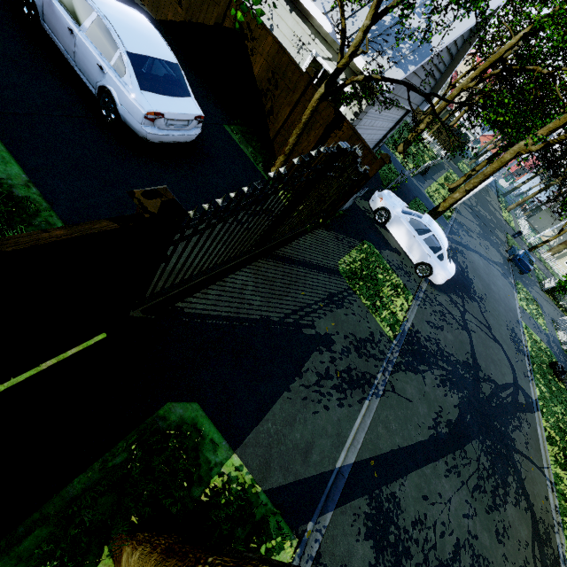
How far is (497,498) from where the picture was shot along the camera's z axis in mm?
7180

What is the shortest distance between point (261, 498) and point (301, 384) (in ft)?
6.27

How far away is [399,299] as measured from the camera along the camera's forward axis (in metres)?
9.40

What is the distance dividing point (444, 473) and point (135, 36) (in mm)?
11240

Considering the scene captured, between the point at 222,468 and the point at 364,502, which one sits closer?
the point at 222,468

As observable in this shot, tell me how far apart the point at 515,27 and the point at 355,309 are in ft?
89.3

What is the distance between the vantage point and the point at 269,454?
444 centimetres

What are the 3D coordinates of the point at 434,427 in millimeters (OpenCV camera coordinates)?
(3840, 3660, 7207)

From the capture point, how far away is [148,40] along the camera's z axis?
559 centimetres

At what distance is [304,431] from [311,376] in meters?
1.04

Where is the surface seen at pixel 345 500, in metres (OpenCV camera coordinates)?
(1.05, 3.72, 4.84)

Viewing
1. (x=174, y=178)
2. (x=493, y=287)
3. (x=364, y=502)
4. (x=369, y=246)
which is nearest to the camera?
(x=364, y=502)

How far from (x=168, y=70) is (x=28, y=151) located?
3.59 m

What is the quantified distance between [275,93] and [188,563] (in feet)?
32.0

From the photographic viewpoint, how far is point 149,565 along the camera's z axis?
7.53 feet

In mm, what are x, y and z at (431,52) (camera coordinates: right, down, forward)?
(4196, -6525, 8016)

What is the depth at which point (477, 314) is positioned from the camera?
13.4 meters

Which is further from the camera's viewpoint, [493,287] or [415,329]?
[493,287]

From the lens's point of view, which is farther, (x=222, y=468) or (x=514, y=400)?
(x=514, y=400)

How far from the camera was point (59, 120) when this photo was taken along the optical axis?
17.0 feet

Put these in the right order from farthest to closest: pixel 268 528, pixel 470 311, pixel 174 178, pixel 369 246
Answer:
1. pixel 470 311
2. pixel 369 246
3. pixel 174 178
4. pixel 268 528

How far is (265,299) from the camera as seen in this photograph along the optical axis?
5.98m

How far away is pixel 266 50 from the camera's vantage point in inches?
312
